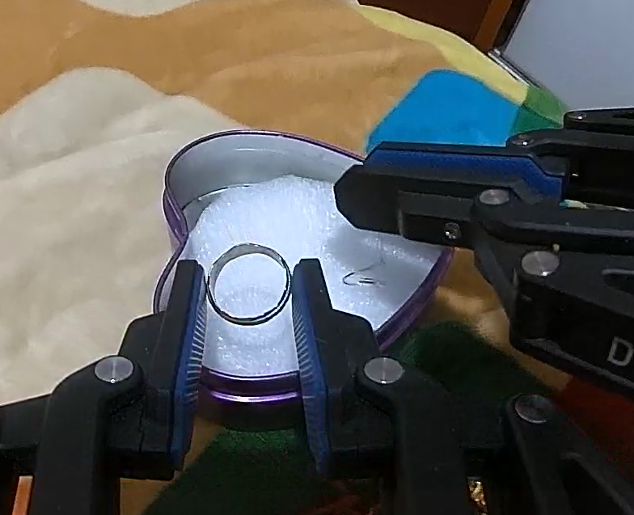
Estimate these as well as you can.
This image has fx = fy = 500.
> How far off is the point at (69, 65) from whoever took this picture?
Roughly 0.202 metres from the viewpoint.
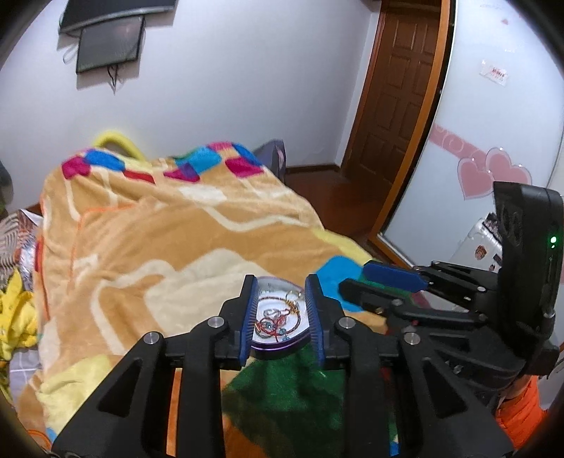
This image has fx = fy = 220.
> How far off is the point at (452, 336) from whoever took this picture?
Roughly 0.075 metres from the viewpoint.
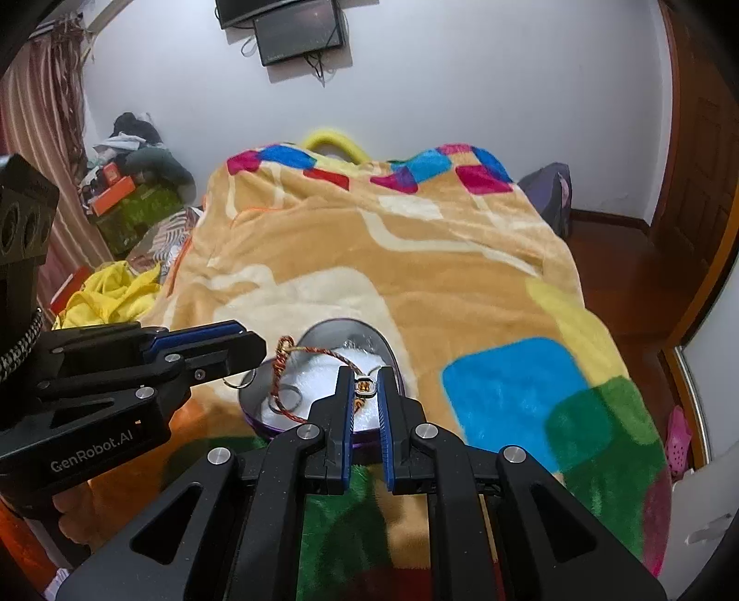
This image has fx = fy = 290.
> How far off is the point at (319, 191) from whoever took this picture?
Roughly 0.516 metres from the viewpoint.
